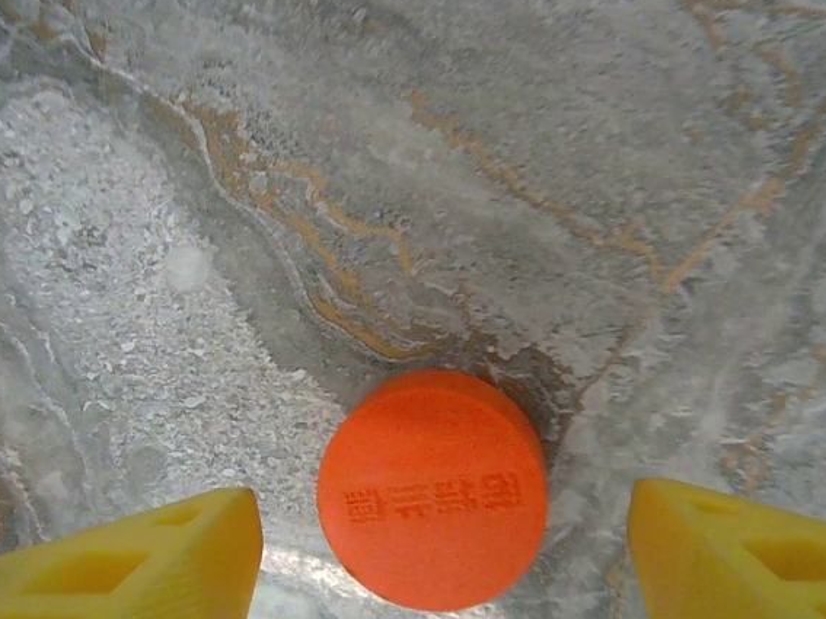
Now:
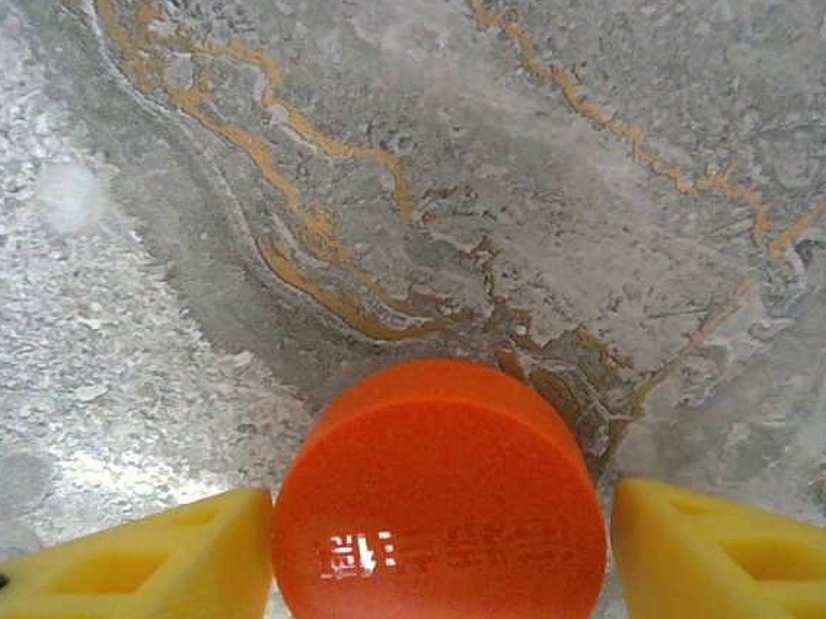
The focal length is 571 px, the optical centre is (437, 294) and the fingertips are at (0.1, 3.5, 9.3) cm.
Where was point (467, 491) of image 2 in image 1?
[447, 456]
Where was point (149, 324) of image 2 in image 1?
[235, 351]
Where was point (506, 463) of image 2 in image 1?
[474, 436]
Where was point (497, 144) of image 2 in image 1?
[467, 221]
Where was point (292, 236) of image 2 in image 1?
[331, 288]
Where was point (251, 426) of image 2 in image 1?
[304, 423]
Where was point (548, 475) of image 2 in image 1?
[504, 444]
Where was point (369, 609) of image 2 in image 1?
[383, 541]
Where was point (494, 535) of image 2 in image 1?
[468, 488]
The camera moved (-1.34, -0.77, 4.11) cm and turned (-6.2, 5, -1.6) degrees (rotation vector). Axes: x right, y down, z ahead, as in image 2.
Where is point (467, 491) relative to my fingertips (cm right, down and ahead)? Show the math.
In image 1: (447, 456)
Lens distortion: small
Without the rotation = (447, 456) rotated by (6.2, -5, 1.6) degrees = (394, 391)
Parallax in y = 391 - 491 = -100 px
Pixels from centre = 391 - 294 = 97 px
Depth = (focal length * move down - pixels from centre * move ahead) / parallax = (571 * (-0.77) - 97 * 4.11) / (-100) = (-439.67 - 398.67) / (-100) = -838.34 / (-100) = 8.4 cm
Right of the camera = (x - centre x) * depth / focal length = (467 - 437) * 8.4 / 571 = 0.4 cm
Down from the camera = (y - centre y) * depth / focal length = (491 - 294) * 8.4 / 571 = 2.9 cm
From the fingertips = (right, down, depth) - fingertips = (0.4, 2.9, 8.4) - (0.1, 3.5, 9.3) = (0.3, -0.6, -0.9) cm
Would closing now pinch that exact spot? yes
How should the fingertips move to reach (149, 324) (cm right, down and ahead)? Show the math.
In image 1: (235, 351)
Lens distortion: small
Without the rotation = (235, 351) rotated by (6.2, -5, 1.6) degrees = (177, 283)
Parallax in y = 283 - 324 = -41 px
Pixels from centre = 283 - 294 = -11 px
Depth = (focal length * move down - pixels from centre * move ahead) / parallax = (571 * (-0.77) - (-11) * 4.11) / (-41) = (-439.67 - (-45.21)) / (-41) = -394.46 / (-41) = 9.6 cm
Right of the camera = (x - centre x) * depth / focal length = (149 - 437) * 9.6 / 571 = -4.8 cm
Down from the camera = (y - centre y) * depth / focal length = (324 - 294) * 9.6 / 571 = 0.5 cm
From the fingertips = (right, down, depth) - fingertips = (-4.8, 0.5, 9.6) - (0.1, 3.5, 9.3) = (-4.9, -3.0, 0.3) cm
Would closing now pinch that exact spot? no
